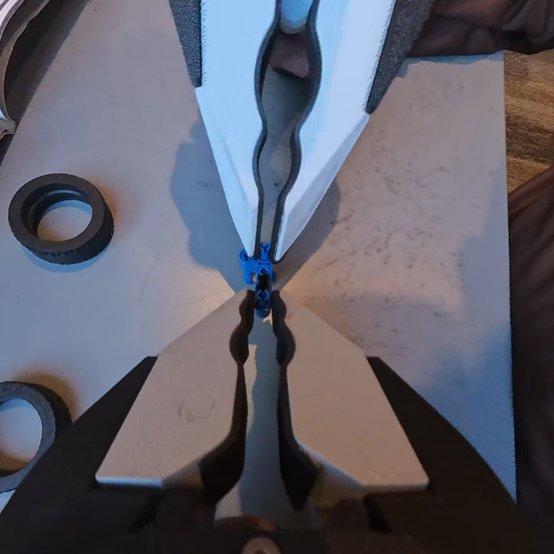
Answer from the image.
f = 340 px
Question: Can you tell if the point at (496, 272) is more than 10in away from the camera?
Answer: No.

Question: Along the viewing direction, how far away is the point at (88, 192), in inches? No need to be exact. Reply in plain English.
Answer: Seen from the camera, the point at (88, 192) lies at a depth of 7in.

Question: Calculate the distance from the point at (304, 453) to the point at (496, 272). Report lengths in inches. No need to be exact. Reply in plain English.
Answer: The real-world distance between the point at (304, 453) and the point at (496, 272) is approximately 8in.

